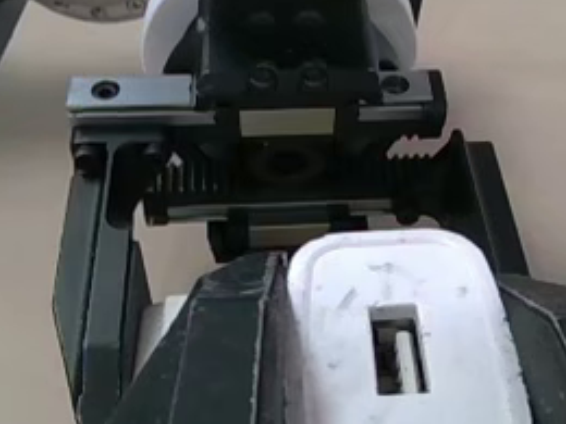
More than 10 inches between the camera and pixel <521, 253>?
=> no
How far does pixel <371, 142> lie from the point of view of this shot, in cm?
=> 17.8
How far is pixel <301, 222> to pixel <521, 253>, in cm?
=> 5.1
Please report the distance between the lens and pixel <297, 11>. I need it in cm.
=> 17.0
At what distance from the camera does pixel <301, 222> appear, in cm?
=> 19.0
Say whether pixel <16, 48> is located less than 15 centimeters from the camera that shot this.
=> no
